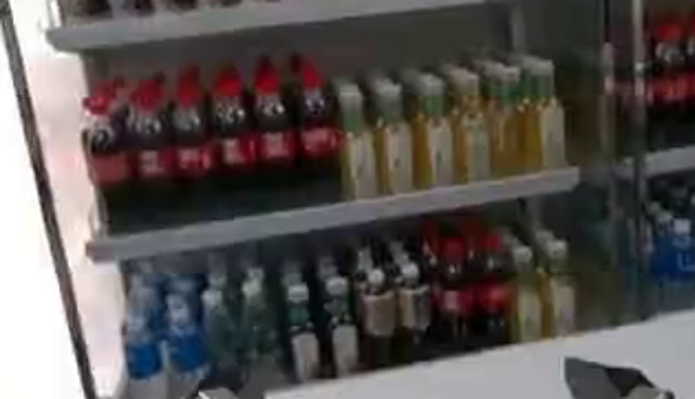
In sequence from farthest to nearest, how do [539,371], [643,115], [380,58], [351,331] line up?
[380,58] → [351,331] → [643,115] → [539,371]

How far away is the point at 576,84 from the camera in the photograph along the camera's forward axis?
130.8 cm

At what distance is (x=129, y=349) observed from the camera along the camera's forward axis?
1314 millimetres

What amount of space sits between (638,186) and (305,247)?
0.66m

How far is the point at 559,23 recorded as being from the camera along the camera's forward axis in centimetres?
157.5

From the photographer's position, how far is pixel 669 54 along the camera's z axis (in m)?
1.35

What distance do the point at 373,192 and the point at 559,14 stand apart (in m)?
0.62

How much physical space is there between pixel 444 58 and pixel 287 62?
35.6 cm

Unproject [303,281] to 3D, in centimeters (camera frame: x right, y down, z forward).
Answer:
(-8.3, 15.7, 141.1)

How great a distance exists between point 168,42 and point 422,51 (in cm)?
54.5

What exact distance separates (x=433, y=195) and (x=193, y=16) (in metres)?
0.51

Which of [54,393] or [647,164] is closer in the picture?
[647,164]

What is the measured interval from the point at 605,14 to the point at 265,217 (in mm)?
665

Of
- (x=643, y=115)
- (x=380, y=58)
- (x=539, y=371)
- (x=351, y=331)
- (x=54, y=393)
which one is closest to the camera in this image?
(x=539, y=371)

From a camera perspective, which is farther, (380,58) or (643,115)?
(380,58)

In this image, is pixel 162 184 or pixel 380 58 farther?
pixel 380 58

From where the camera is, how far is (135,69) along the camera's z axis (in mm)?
1524

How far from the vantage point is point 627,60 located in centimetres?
119.6

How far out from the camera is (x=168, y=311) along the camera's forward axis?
1354 millimetres

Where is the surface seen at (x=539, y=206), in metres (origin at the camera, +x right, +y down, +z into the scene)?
(0.401, 0.014, 1.503)

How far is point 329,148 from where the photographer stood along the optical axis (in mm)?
1286

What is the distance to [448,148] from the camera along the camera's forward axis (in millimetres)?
1316

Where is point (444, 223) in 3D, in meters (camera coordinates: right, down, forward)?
(0.198, 0.049, 1.473)
